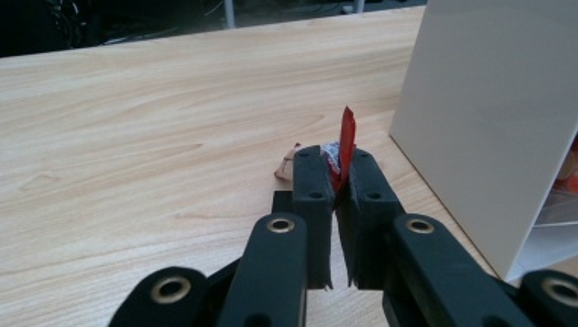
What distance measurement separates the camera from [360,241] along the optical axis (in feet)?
0.27

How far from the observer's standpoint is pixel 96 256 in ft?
0.59

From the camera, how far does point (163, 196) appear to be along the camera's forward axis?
0.687 feet

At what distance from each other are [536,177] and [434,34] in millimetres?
93

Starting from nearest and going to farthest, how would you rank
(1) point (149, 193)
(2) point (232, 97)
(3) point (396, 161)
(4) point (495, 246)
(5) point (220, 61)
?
1. (4) point (495, 246)
2. (1) point (149, 193)
3. (3) point (396, 161)
4. (2) point (232, 97)
5. (5) point (220, 61)

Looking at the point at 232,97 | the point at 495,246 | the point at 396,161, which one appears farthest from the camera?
the point at 232,97

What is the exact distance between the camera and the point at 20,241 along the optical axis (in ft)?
0.61

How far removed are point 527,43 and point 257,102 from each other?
0.19 metres

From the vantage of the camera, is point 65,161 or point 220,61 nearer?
point 65,161

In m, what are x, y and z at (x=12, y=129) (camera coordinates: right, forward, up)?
(-0.205, 0.247, 0.025)

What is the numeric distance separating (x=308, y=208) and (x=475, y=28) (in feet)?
0.45

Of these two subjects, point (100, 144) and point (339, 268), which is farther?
point (100, 144)

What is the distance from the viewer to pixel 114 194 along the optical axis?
0.21 meters

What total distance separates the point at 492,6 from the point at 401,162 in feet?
0.38

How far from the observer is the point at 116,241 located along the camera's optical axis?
0.615ft

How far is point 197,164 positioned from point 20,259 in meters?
0.11

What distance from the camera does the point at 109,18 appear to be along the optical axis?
1.57 m

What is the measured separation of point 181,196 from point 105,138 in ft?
0.28

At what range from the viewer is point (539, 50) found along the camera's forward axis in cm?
12.8

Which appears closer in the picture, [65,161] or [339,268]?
[339,268]

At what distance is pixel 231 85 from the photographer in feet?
0.96

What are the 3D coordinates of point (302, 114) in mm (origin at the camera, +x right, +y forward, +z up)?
(11, 268, 40)

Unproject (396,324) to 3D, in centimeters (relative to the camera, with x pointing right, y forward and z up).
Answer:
(2.3, 6.9, -3.4)
